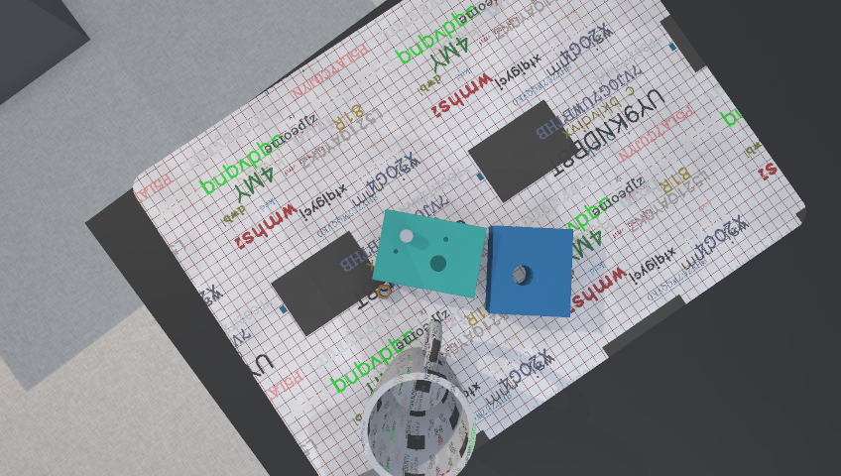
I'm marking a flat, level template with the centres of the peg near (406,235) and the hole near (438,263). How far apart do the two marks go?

about 36mm

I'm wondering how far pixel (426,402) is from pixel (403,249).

about 148mm

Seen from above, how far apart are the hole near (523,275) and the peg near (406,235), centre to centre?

about 109mm

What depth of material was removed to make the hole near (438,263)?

about 13mm

